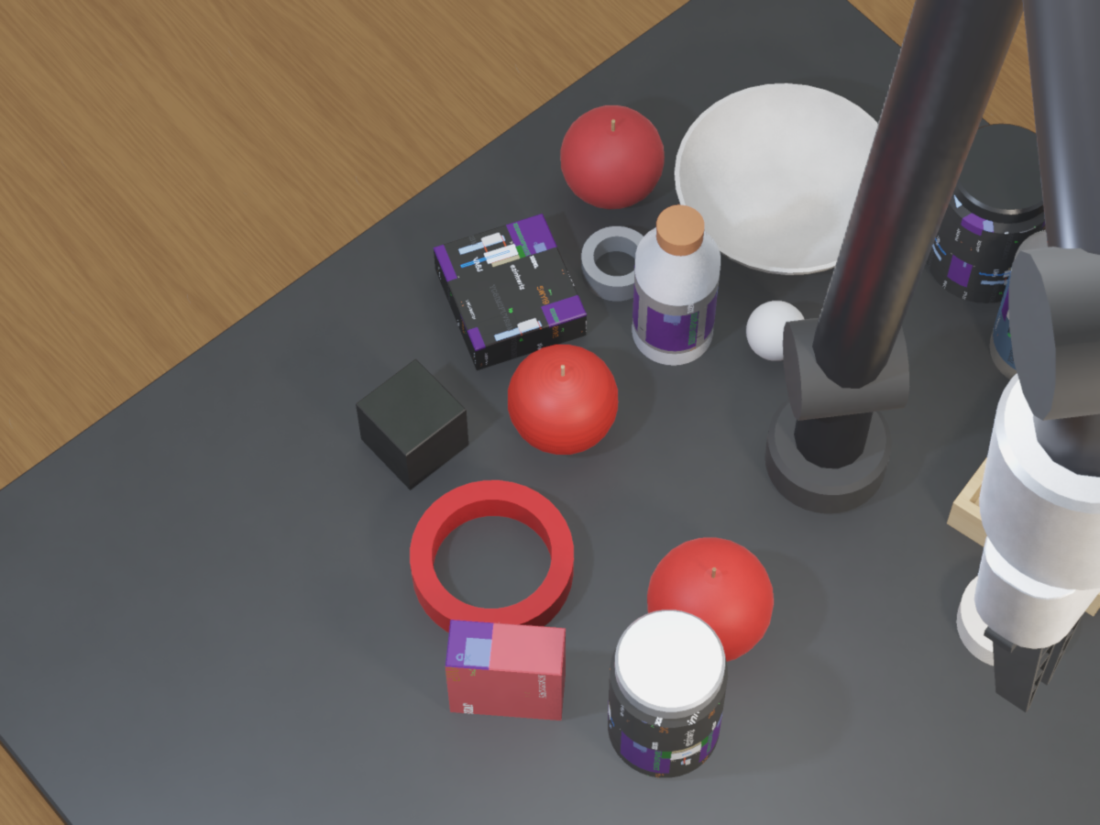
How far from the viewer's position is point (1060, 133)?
86.9 centimetres

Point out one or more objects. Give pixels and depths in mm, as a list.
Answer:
- ball (770, 328): 1615 mm
- jar (666, 693): 1416 mm

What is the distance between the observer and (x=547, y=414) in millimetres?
1563

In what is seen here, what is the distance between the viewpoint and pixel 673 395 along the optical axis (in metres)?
1.634

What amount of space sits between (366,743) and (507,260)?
34.3 centimetres

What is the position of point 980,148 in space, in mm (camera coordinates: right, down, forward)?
(277, -170, 1590)

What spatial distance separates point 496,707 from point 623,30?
1.249 m

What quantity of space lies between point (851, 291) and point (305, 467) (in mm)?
428

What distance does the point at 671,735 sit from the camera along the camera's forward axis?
1438 millimetres

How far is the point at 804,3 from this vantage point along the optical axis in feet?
5.863

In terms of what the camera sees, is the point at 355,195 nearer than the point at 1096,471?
No

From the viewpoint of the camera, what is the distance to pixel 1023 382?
0.889 metres

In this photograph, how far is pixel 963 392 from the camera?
1634 mm

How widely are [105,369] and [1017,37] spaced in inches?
39.82

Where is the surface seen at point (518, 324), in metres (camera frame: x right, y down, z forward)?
(-0.021, -0.058, 1.627)

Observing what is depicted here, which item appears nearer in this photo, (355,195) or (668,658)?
(668,658)

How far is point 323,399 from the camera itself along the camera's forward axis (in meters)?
1.634
